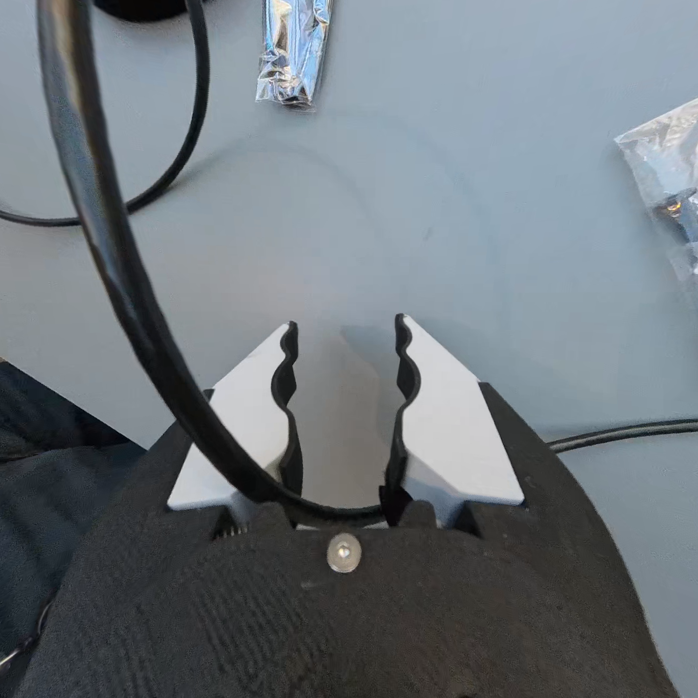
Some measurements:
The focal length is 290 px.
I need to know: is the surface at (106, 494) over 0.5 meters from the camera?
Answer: nope
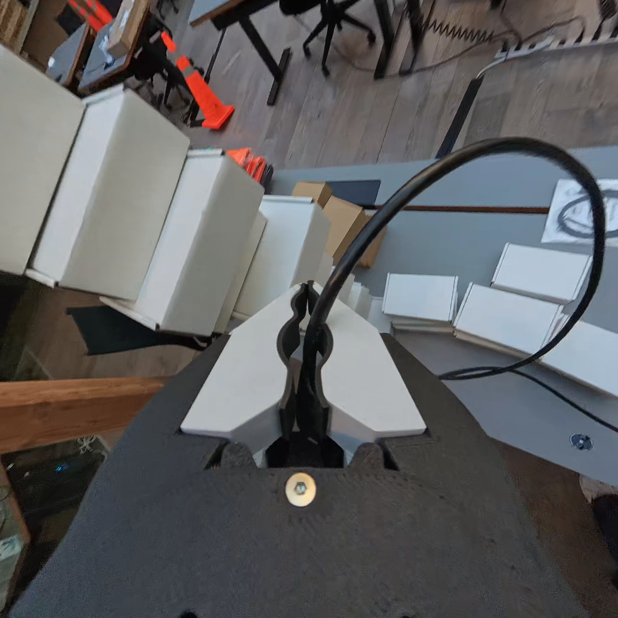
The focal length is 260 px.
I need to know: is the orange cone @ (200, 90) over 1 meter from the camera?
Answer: yep
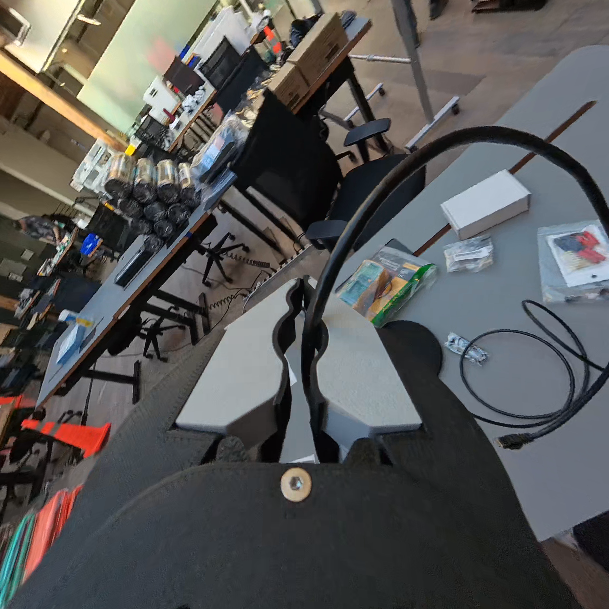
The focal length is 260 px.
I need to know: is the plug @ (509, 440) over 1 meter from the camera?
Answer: nope
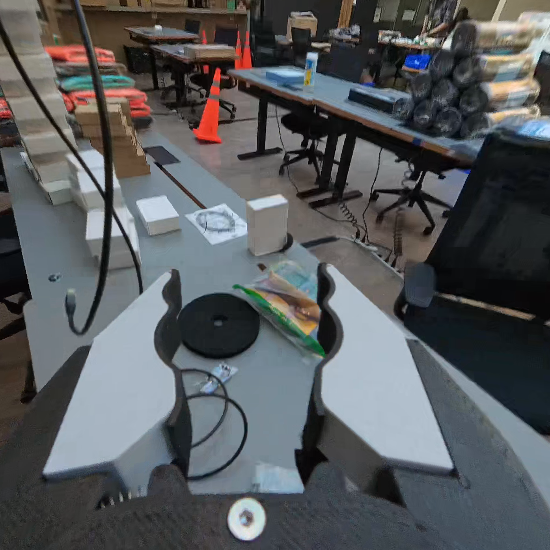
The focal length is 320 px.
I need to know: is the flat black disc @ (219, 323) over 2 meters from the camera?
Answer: nope
